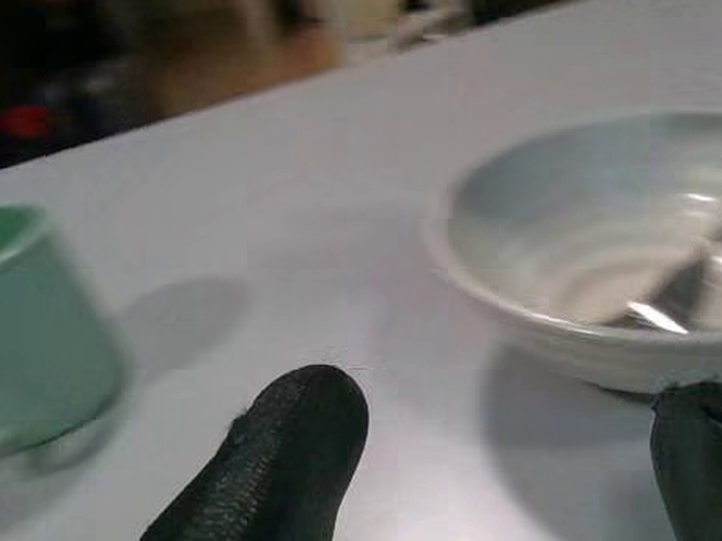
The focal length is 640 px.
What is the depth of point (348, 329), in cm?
31.5
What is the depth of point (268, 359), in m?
0.31
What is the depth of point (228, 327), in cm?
33.4
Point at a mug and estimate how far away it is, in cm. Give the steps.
Position in the image: (16, 375)
Edges: (35, 208), (35, 444)
Span in the image = 444 - 208 = 236 px
Real span ~ 10.4 cm
Depth = focal length * real span / span in the image = 640 * 10.4 / 236 = 28.2 cm
